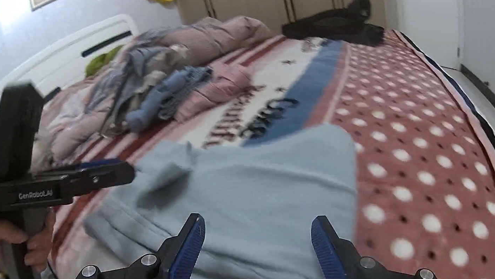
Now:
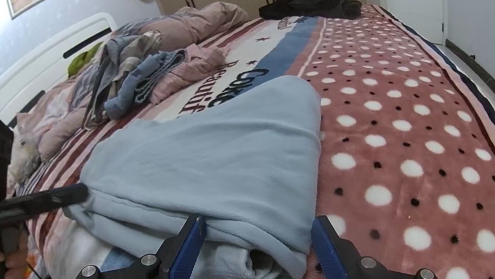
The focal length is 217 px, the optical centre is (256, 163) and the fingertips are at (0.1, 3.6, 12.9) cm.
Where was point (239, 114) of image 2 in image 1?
[284, 162]
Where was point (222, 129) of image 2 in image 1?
[266, 175]
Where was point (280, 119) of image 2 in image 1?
[325, 173]
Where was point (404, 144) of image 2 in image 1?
[426, 198]
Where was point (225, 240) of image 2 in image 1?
out of view
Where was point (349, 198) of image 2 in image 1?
[377, 250]
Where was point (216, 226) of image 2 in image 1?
[267, 275]
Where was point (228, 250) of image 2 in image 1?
out of view
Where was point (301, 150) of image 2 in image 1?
[344, 206]
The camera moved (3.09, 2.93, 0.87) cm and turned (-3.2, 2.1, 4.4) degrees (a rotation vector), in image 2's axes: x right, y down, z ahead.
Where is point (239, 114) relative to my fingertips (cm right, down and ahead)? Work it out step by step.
In image 1: (284, 162)
Lens distortion: small
Without the rotation = (284, 162) rotated by (3.2, -2.1, -4.4) degrees = (275, 148)
Parallax in x = 275 - 239 = 36 px
Pixels from centre = 275 - 256 = 19 px
Depth = (focal length * move right - pixels from centre * move ahead) / parallax = (217 * 3.09 - 19 * 0.87) / 36 = (670.53 - 16.53) / 36 = 654 / 36 = 18.2 cm
Right of the camera = (x - centre x) * depth / focal length = (239 - 256) * 18.2 / 217 = -1.4 cm
Down from the camera = (y - centre y) * depth / focal length = (114 - 163) * 18.2 / 217 = -4.1 cm
Offset = (right, down, depth) - fingertips = (-1.4, -4.1, 18.2) - (0.1, 3.6, 12.9) = (-1.5, -7.7, 5.3) cm
Is that point where the fingertips would close? no
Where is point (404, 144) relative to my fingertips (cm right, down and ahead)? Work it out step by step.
In image 1: (426, 198)
Lens distortion: too large to triangulate
Estimated depth: about 15.8 cm
Right of the camera: about 13.0 cm
Down from the camera: about -1.6 cm
Offset = (right, down, depth) - fingertips = (13.0, -1.6, 15.8) - (0.1, 3.6, 12.9) = (12.9, -5.2, 2.9) cm
Is that point where the fingertips would close? no
